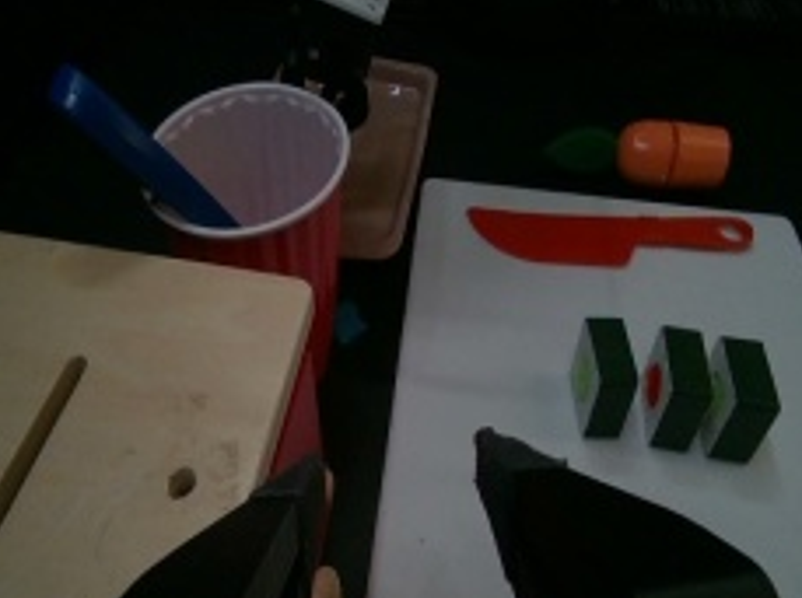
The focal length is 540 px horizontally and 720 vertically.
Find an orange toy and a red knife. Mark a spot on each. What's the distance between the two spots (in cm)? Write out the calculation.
Orange toy: at (677, 152), depth ≈ 37.1 cm
Red knife: at (607, 239), depth ≈ 35.8 cm
Offset in the image plane ≈ 7.3 cm
Depth offset = 37.1 − 35.8 = 1.3 cm
Total distance = √(offset in the image plane² + depth offset²) = √(7.3² + 1.3²) = 7.4 cm
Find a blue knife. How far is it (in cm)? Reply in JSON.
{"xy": [134, 141], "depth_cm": 19.0}
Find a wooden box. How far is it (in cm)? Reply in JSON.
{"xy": [117, 379], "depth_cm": 17.2}
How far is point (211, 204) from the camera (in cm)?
21.7
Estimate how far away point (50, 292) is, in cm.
19.3
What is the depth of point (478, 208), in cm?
37.7
